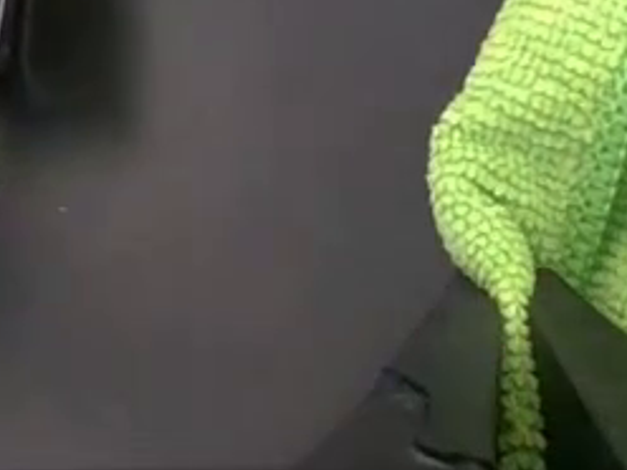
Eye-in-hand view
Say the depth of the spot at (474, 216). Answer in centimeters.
9.9 cm

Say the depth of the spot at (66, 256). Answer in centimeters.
16.3 cm

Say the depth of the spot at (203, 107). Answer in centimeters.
15.3 cm

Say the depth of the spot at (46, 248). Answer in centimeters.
16.6 cm

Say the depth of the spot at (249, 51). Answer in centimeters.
15.0 cm

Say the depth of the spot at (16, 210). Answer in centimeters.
17.3 cm

